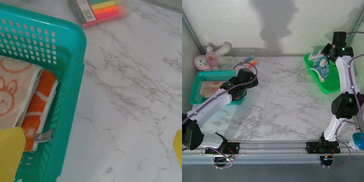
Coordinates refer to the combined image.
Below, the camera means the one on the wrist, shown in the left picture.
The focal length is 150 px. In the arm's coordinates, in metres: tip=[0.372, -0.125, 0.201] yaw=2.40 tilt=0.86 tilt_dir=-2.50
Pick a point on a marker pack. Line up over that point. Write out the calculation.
Marker pack: at (98, 10)
Going straight down, the gripper lands at: (78, 139)
Offset right in the image ≈ 0.031 m
Offset up in the image ≈ 0.287 m
Image right, in the arm's axes = (cos(yaw), sin(yaw)) = (cos(2.40), sin(2.40)) = (-0.737, 0.675)
Image up, in the arm's axes = (-sin(yaw), cos(yaw)) = (-0.675, -0.737)
Move = offset right × image right + offset up × image up = 0.031 × (-0.737, 0.675) + 0.287 × (-0.675, -0.737) = (-0.217, -0.191) m
New position = tip + move = (0.372, -0.125) + (-0.217, -0.191) = (0.155, -0.316) m
Length of the move = √((-0.217)² + (-0.191)²) = 0.289 m
Lined up to begin with (within 0.02 m)? 0.289 ≥ 0.02, so no
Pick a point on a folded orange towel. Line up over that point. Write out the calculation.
Folded orange towel: at (39, 106)
Going straight down, the gripper lands at: (78, 139)
Offset right in the image ≈ -0.069 m
Offset up in the image ≈ 0.051 m
Image right, in the arm's axes = (cos(yaw), sin(yaw)) = (cos(2.40), sin(2.40)) = (-0.737, 0.675)
Image up, in the arm's axes = (-sin(yaw), cos(yaw)) = (-0.675, -0.737)
Move = offset right × image right + offset up × image up = -0.069 × (-0.737, 0.675) + 0.051 × (-0.675, -0.737) = (0.016, -0.084) m
New position = tip + move = (0.372, -0.125) + (0.016, -0.084) = (0.388, -0.209) m
Length of the move = √(0.016² + (-0.084)²) = 0.086 m
Lined up to begin with (within 0.02 m)? 0.086 ≥ 0.02, so no
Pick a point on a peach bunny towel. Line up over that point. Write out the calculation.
Peach bunny towel: at (0, 95)
Going straight down, the gripper lands at: (78, 139)
Offset right in the image ≈ -0.126 m
Offset up in the image ≈ 0.062 m
Image right, in the arm's axes = (cos(yaw), sin(yaw)) = (cos(2.40), sin(2.40)) = (-0.737, 0.675)
Image up, in the arm's axes = (-sin(yaw), cos(yaw)) = (-0.675, -0.737)
Move = offset right × image right + offset up × image up = -0.126 × (-0.737, 0.675) + 0.062 × (-0.675, -0.737) = (0.051, -0.131) m
New position = tip + move = (0.372, -0.125) + (0.051, -0.131) = (0.423, -0.256) m
Length of the move = √(0.051² + (-0.131)²) = 0.141 m
Lined up to begin with (within 0.02 m)? 0.141 ≥ 0.02, so no
